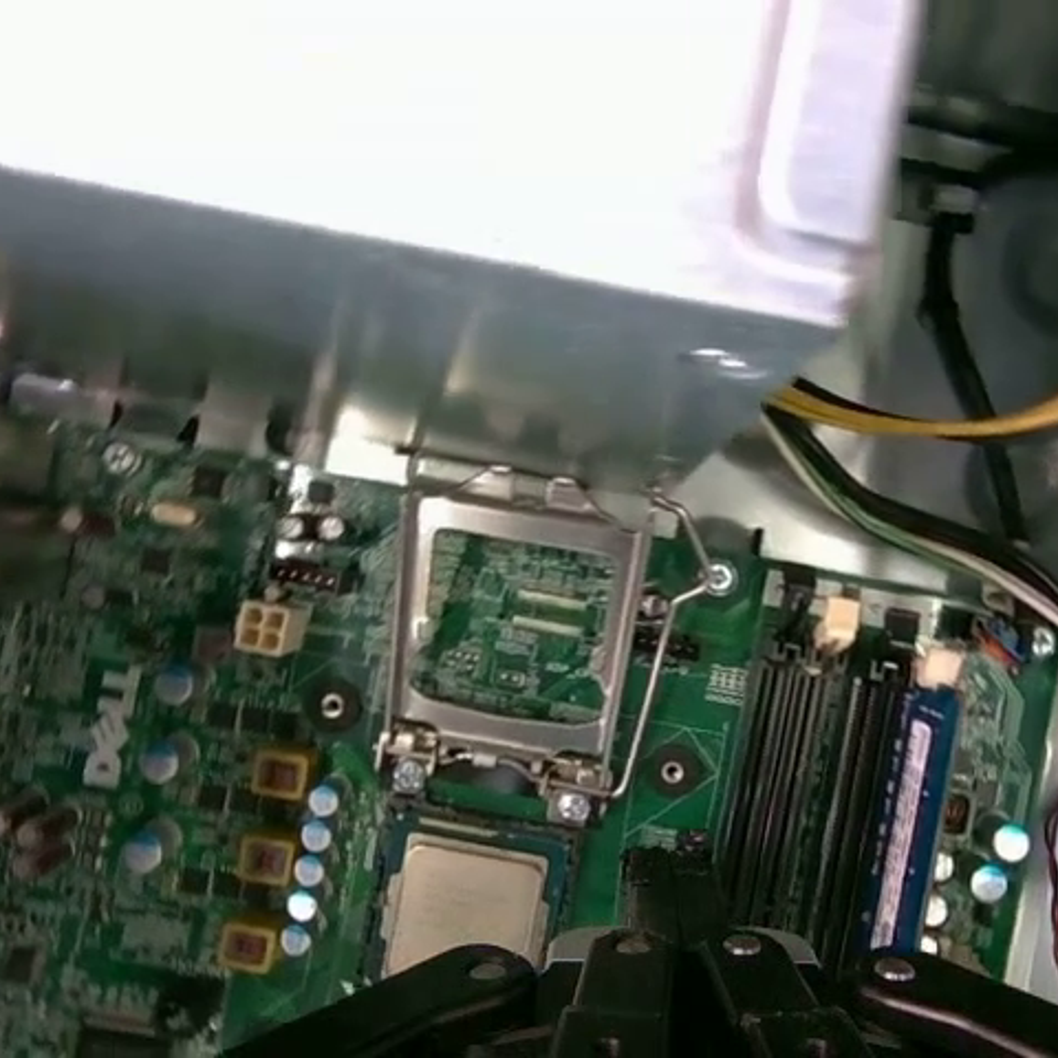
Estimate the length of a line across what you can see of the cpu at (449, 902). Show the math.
Physical span ≈ 3.3 cm
Edges: (386, 902), (545, 902)
Apparent span = 545 − 386 = 159 px
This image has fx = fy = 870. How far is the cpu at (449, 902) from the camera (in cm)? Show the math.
Distance = focal length × physical span / apparent span = 870 × 3.3 / 159 = 18.1 cm
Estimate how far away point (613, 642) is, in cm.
17.2
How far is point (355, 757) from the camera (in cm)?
19.0
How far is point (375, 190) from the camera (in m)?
0.05
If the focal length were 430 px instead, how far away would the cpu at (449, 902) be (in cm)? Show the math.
Distance = focal length × physical span / apparent span = 430 × 3.3 / 159 = 8.9 cm
